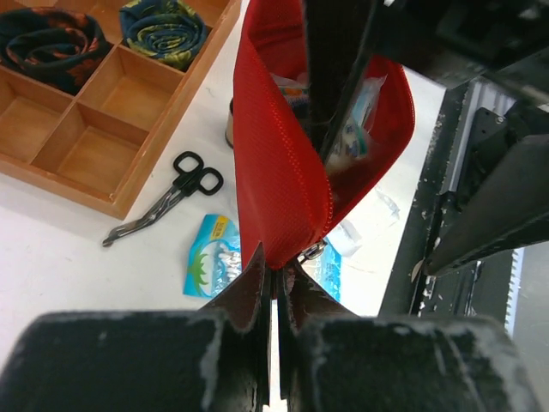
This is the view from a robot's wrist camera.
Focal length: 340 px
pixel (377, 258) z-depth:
16.1 inches
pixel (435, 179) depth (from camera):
19.2 inches
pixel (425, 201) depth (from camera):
18.6 inches
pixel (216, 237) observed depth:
14.0 inches
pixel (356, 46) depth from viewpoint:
3.7 inches
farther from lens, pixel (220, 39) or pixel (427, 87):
pixel (427, 87)
